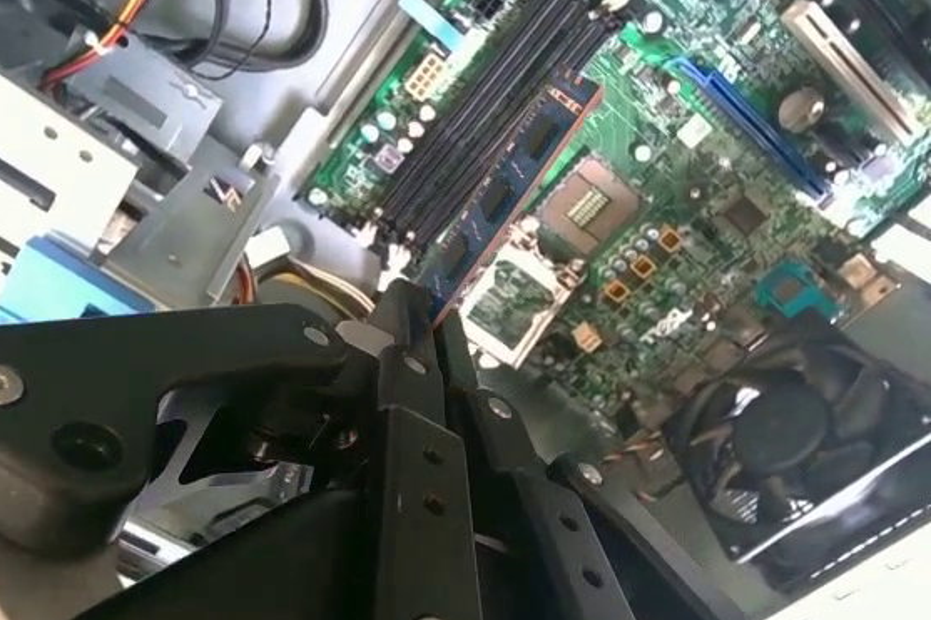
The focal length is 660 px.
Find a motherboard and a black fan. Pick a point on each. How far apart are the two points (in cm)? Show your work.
Motherboard: pixel (617, 248), depth ≈ 34.4 cm
Black fan: pixel (809, 411), depth ≈ 27.6 cm
Difference across the image ≈ 9.8 cm
Depth difference = 34.4 - 27.6 = 6.8 cm
Total distance = √(difference across the image² + depth difference²) = √(9.8² + 6.8²) = 11.9 cm
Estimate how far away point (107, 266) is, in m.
0.198
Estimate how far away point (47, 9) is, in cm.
25.9
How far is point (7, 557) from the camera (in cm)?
6.5
